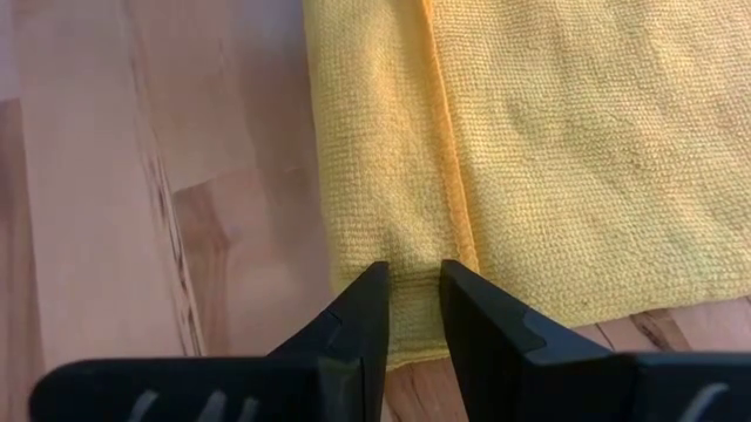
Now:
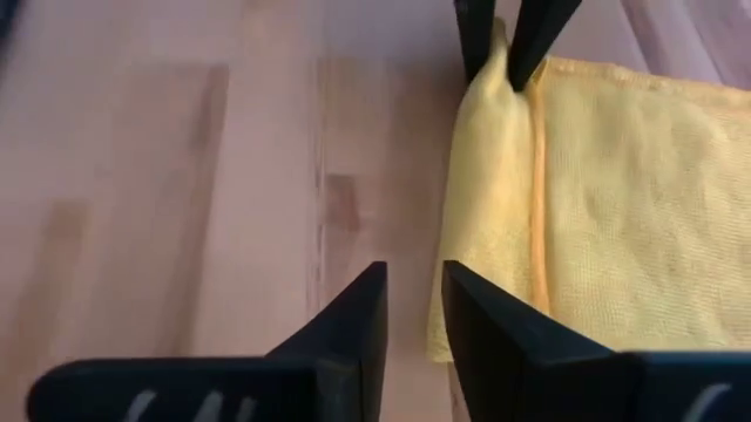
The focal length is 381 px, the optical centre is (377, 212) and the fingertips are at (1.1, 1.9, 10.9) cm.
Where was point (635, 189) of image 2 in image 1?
[568, 77]
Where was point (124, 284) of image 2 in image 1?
out of view
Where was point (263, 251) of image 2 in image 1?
[116, 312]
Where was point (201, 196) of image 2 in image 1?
[22, 273]
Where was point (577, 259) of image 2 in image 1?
[510, 194]
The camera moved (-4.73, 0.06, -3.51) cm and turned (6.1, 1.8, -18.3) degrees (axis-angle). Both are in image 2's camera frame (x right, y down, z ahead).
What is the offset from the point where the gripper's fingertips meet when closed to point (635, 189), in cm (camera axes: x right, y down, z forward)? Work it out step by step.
In image 1: (568, 77)
Lens distortion: small
Corrected for the turn = (568, 77) rotated by (-6.1, -1.8, 18.3) degrees = (574, 184)
Parallax in x = 574 - 635 = -61 px
Pixels from centre = 574 - 377 = 197 px
Depth = (focal length * move right - pixels from centre * move ahead) / parallax = (381 * (-4.73) - 197 * (-3.51)) / (-61) = (-1802.13 - (-691.47)) / (-61) = -1110.66 / (-61) = 18.2 cm
Right of the camera ~ 12.5 cm
Down from the camera ~ -1.1 cm
Offset = (right, down, depth) - fingertips = (12.5, -1.1, 18.2) - (1.1, 1.9, 10.9) = (11.4, -3.0, 7.3) cm
Between the fingers? no
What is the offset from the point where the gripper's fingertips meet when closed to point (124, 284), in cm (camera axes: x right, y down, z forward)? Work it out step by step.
In image 1: out of view, so can't triangulate
Estimated depth ~ 13.4 cm
Right of the camera = (x - centre x) * depth / focal length = (124 - 377) * 13.4 / 381 = -8.9 cm
Down from the camera = (y - centre y) * depth / focal length = (284 - 212) * 13.4 / 381 = 2.5 cm
Offset = (right, down, depth) - fingertips = (-8.9, 2.5, 13.4) - (1.1, 1.9, 10.9) = (-10.0, 0.6, 2.5) cm
Between the fingers? no
